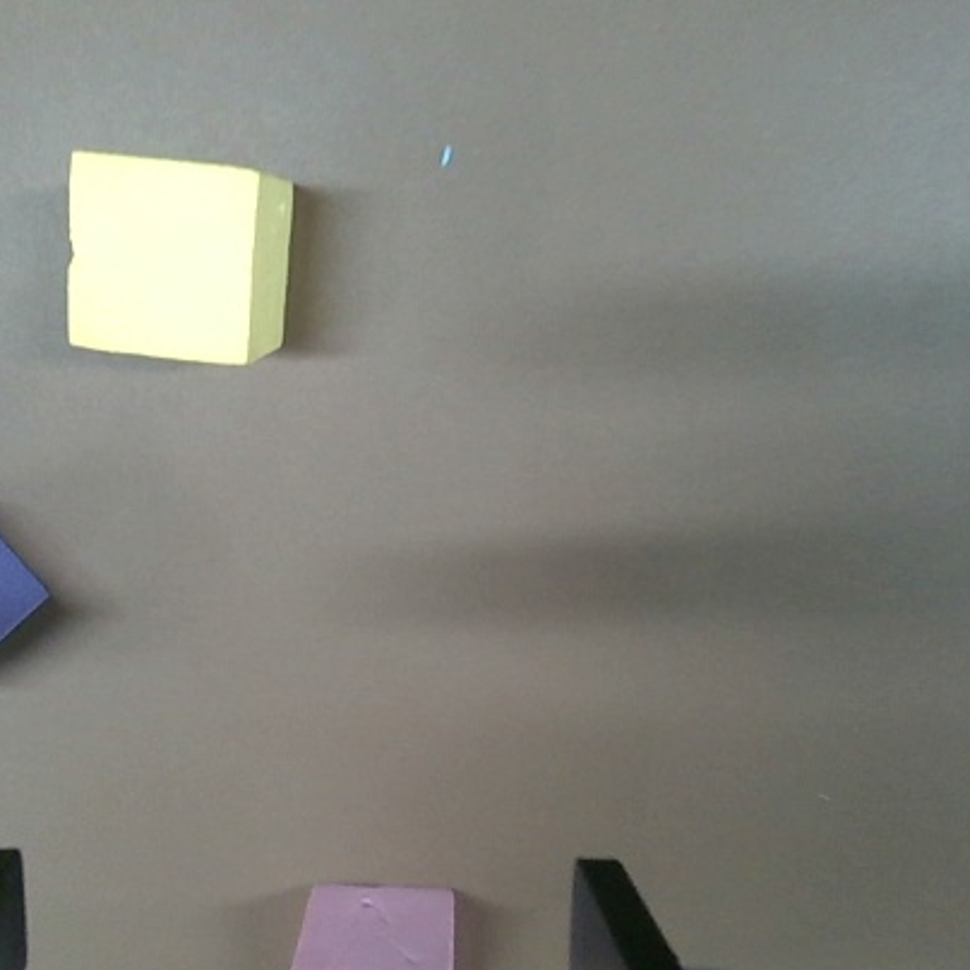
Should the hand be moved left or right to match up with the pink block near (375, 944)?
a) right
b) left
a) right
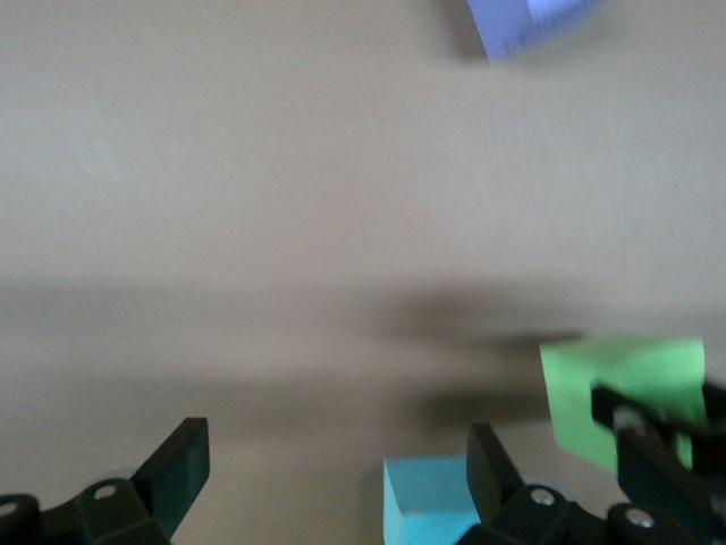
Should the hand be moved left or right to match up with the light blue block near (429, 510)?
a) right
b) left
a) right
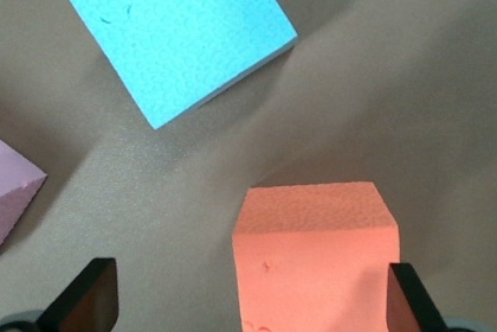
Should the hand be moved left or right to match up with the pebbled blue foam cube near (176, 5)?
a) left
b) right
a) left
